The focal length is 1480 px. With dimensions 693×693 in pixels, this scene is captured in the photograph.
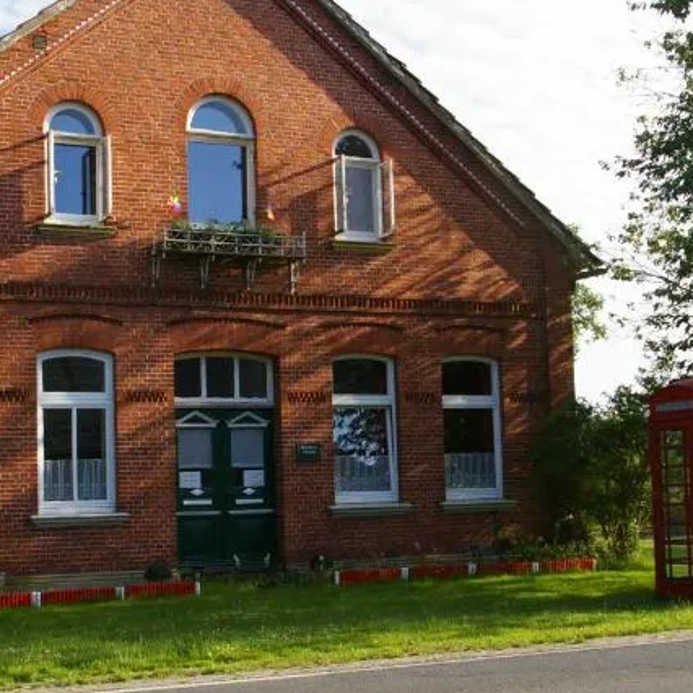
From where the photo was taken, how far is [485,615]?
1659cm

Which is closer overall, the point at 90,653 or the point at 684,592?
the point at 90,653

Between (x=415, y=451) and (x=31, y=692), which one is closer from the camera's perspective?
(x=31, y=692)

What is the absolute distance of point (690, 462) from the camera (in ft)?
58.0

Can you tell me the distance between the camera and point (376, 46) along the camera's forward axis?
2368cm

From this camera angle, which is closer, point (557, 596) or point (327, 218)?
point (557, 596)

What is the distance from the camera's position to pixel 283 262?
22.3 m

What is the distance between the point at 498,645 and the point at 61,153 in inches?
411

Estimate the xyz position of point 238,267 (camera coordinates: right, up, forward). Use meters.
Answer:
(-1.61, 1.18, 22.06)

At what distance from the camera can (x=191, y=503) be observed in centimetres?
2176

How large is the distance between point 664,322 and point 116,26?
30.5 ft

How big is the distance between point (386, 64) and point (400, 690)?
14.4 m

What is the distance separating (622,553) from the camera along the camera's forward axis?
78.1ft

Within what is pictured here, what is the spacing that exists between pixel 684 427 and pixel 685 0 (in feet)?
23.0

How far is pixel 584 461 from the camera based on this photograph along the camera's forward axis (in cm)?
2341

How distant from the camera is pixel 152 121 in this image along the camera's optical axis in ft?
70.6

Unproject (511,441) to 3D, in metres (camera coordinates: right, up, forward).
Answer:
(2.69, -1.55, 24.17)

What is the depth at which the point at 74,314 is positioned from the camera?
67.9 ft

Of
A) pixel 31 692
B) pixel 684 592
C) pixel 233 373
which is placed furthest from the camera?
pixel 233 373

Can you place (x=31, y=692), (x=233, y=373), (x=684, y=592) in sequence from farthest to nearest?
1. (x=233, y=373)
2. (x=684, y=592)
3. (x=31, y=692)

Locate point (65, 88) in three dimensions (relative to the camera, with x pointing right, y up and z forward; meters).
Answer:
(-3.97, 3.65, 20.89)

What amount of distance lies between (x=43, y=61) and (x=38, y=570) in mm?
7072

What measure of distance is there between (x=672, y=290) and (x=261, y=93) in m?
6.94
